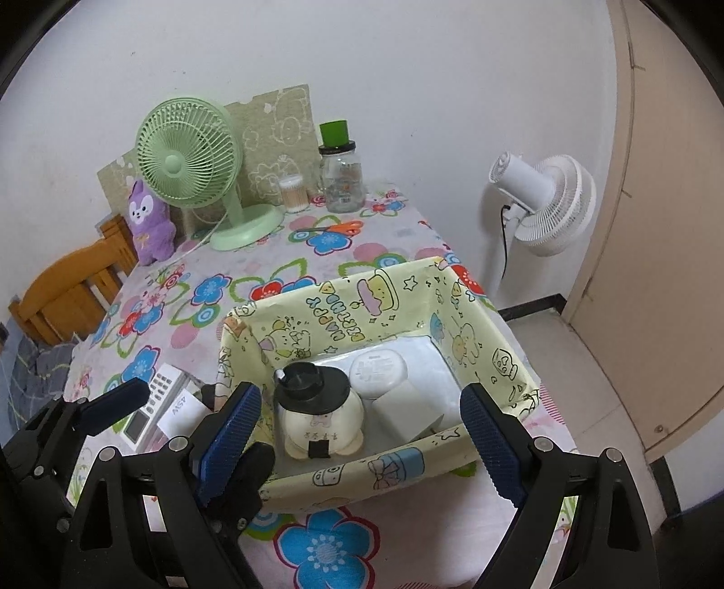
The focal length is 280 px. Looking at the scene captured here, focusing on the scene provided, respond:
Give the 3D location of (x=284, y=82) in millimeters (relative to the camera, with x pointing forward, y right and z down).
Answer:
(437, -162, -492)

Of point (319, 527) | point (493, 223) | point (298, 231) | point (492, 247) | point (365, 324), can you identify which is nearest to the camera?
point (319, 527)

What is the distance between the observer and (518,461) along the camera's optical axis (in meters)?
0.062

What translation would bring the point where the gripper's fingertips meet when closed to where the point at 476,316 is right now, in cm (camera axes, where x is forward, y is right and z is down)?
(6.1, 8.3, -3.2)

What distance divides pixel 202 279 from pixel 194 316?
104 mm

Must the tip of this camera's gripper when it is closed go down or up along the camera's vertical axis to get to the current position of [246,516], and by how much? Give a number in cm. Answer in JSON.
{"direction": "down", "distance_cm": 3.5}

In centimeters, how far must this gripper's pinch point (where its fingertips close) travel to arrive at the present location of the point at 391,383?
10.9

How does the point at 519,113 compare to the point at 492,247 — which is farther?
the point at 492,247

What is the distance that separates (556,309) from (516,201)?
36.35 inches

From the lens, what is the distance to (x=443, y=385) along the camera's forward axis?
0.813 feet

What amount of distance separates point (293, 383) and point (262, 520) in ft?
0.434

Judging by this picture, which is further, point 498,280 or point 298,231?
point 498,280

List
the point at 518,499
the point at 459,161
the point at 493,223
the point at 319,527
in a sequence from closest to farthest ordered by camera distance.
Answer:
the point at 518,499, the point at 319,527, the point at 459,161, the point at 493,223

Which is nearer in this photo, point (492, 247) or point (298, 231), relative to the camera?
point (298, 231)

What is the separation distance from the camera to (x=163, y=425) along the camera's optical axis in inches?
8.67

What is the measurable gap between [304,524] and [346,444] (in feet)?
0.266

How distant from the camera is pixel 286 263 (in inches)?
17.23

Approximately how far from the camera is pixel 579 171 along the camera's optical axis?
16.96 inches

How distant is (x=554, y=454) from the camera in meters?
0.060

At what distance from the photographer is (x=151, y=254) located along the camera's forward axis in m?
0.520

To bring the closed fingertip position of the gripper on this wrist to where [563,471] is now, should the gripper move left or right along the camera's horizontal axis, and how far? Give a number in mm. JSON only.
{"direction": "right", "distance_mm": 56}

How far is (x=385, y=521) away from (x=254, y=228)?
52.6cm

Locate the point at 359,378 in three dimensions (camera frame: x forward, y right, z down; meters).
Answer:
(0.245, -0.001, 0.060)

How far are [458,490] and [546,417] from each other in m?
0.110

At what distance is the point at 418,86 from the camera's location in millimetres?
486

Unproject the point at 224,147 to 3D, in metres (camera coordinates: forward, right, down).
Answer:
(0.344, -0.213, -0.255)

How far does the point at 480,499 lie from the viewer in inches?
6.75
